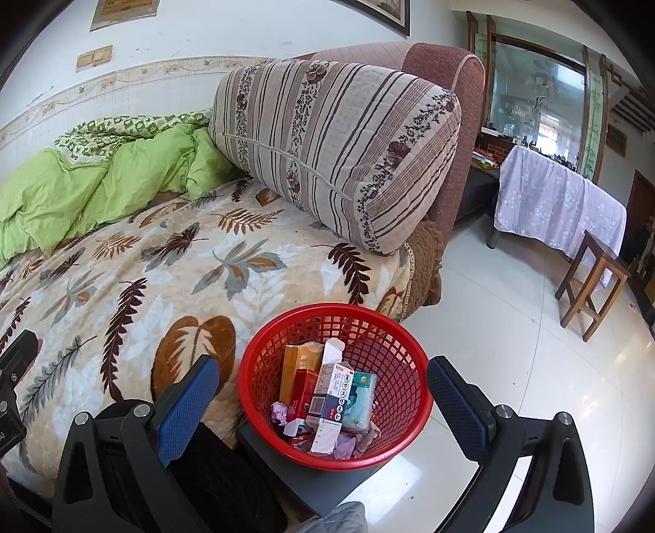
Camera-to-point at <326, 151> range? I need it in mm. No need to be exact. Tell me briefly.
Looks like 407 millimetres.
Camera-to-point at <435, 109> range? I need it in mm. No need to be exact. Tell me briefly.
Looks like 269 millimetres.
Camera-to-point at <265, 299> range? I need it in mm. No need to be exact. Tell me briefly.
Looks like 345 millimetres.
